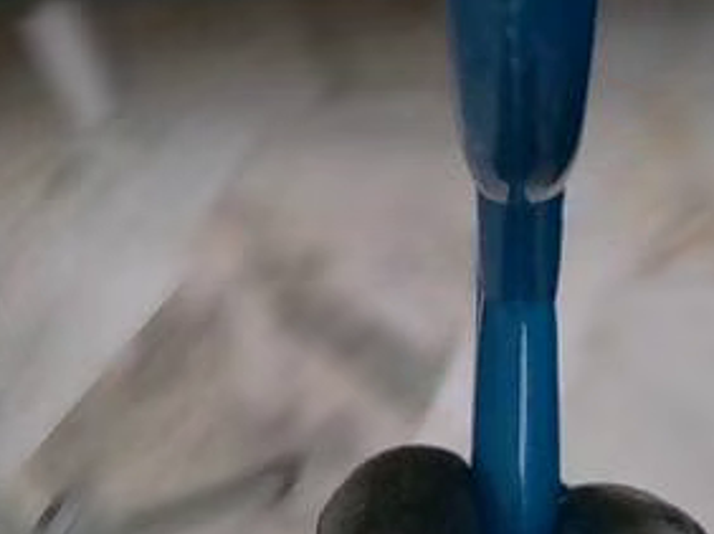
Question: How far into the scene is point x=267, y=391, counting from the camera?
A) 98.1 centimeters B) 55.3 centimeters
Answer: A) 98.1 centimeters

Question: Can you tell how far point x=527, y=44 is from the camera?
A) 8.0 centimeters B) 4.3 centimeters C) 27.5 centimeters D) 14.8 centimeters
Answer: A) 8.0 centimeters

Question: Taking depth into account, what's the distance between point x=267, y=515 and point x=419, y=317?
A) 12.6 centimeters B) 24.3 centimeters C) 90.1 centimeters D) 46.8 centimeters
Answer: B) 24.3 centimeters

